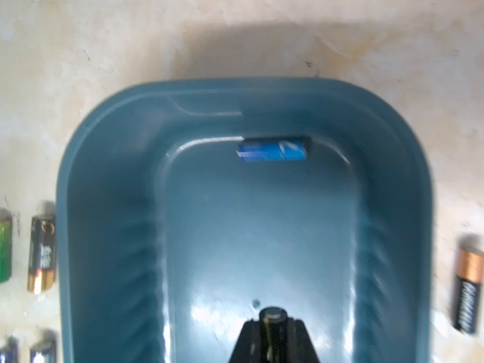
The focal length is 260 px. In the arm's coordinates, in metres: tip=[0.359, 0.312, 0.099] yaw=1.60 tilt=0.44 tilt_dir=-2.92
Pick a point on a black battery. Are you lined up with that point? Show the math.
Black battery: pixel (271, 349)
Spot straight below the gripper: (275, 339)
Offset right in the image ≈ -0.001 m
Offset up in the image ≈ 0.004 m
Image right, in the arm's axes = (cos(yaw), sin(yaw)) = (cos(1.60), sin(1.60)) = (-0.029, 1.000)
Image up, in the arm's axes = (-sin(yaw), cos(yaw)) = (-1.000, -0.029)
Move = offset right × image right + offset up × image up = -0.001 × (-0.029, 1.000) + 0.004 × (-1.000, -0.029) = (-0.004, -0.001) m
Target = tip + move = (0.359, 0.312) + (-0.004, -0.001) = (0.355, 0.311) m
Distance to move = √((-0.004)² + (-0.001)²) = 0.004 m
Lined up (within 0.02 m)? 0.004 < 0.02, so yes
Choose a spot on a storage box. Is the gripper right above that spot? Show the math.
Storage box: pixel (106, 240)
Spot straight below the gripper: (275, 339)
Offset right in the image ≈ -0.093 m
Offset up in the image ≈ 0.021 m
Image right, in the arm's axes = (cos(yaw), sin(yaw)) = (cos(1.60), sin(1.60)) = (-0.029, 1.000)
Image up, in the arm's axes = (-sin(yaw), cos(yaw)) = (-1.000, -0.029)
Move = offset right × image right + offset up × image up = -0.093 × (-0.029, 1.000) + 0.021 × (-1.000, -0.029) = (-0.018, -0.094) m
Target = tip + move = (0.359, 0.312) + (-0.018, -0.094) = (0.341, 0.218) m
Distance to move = √((-0.018)² + (-0.094)²) = 0.096 m
Lined up (within 0.02 m)? 0.096 ≥ 0.02, so no
